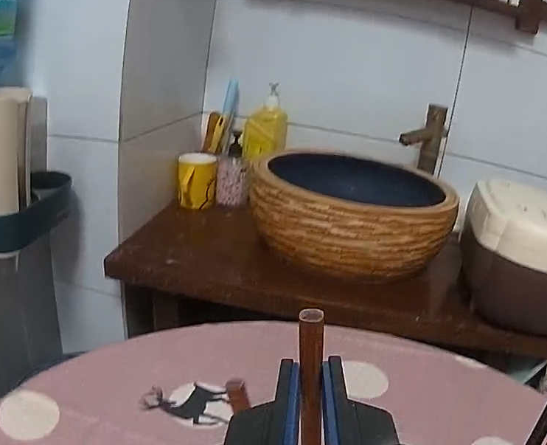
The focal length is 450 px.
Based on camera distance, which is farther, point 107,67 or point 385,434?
point 107,67

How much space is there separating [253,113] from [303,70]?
0.16m

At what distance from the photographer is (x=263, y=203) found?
2.460 ft

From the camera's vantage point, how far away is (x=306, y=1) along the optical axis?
0.97 metres

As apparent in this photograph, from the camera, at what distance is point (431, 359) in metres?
0.56

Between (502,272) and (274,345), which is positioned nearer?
(274,345)

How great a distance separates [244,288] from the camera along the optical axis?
695 mm

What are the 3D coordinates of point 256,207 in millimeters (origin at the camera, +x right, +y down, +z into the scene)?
(-29, -26, 781)

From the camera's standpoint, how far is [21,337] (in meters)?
0.76

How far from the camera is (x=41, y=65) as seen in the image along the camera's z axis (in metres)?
0.71

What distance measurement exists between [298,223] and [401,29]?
56.7 cm

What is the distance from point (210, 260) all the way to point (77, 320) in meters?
0.36

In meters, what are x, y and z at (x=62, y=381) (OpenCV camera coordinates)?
(-0.242, 0.173, 0.449)

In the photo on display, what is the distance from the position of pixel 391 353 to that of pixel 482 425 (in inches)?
6.39

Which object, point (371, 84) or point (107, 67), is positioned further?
point (371, 84)

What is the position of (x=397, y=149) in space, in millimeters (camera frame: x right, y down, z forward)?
(293, -177, 1042)

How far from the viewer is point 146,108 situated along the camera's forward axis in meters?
0.80

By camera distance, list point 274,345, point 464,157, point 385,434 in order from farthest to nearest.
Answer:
point 464,157 → point 274,345 → point 385,434

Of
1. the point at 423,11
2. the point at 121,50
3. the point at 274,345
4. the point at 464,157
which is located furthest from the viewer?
the point at 464,157

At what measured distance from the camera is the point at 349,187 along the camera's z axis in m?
0.96

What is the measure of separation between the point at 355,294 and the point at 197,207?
0.43 metres

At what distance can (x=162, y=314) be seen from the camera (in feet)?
2.54

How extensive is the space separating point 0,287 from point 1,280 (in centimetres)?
1.4
